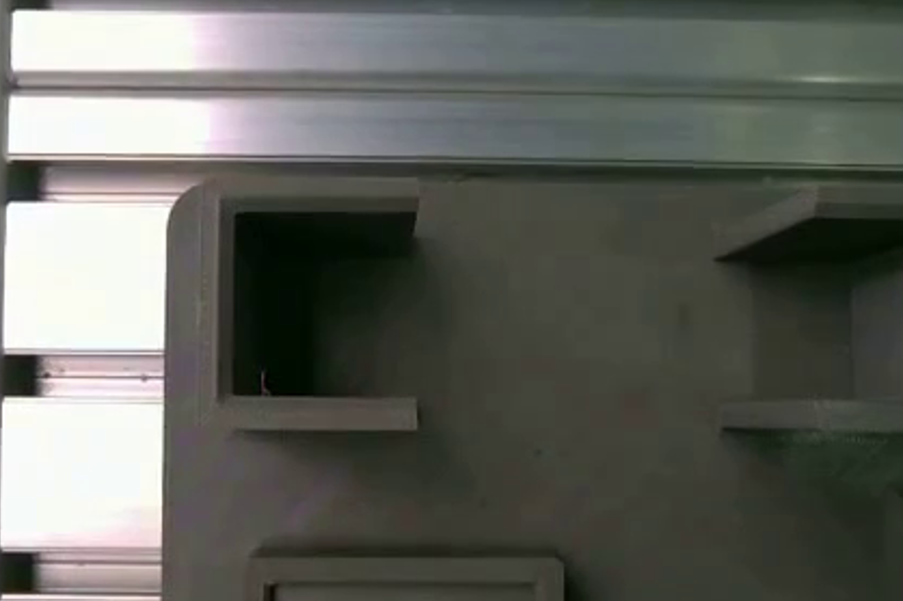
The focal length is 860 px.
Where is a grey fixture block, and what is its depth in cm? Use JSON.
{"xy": [888, 292], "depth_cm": 15.6}
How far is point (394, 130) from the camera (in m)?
0.178
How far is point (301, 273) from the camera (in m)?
0.169
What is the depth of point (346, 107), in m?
0.178
